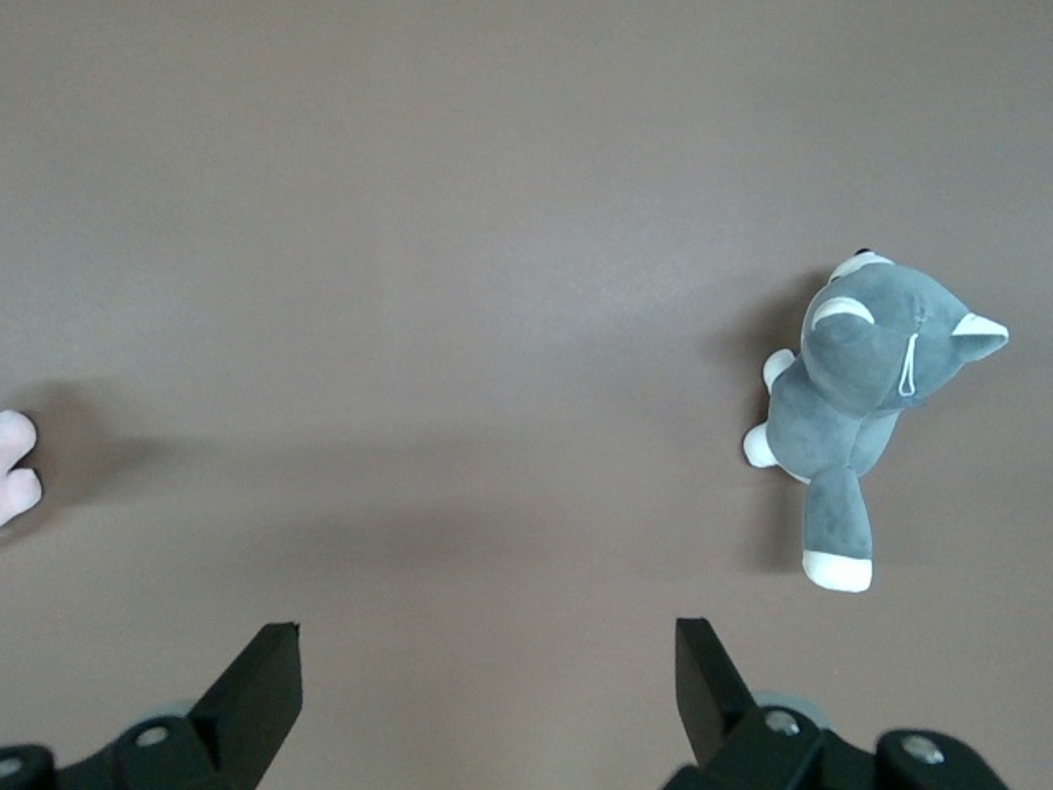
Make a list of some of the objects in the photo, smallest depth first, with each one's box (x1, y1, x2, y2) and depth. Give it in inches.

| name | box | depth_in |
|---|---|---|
| gray plush toy | [744, 250, 1009, 592] | 17.8 |
| white plush toy | [0, 410, 41, 527] | 22.7 |

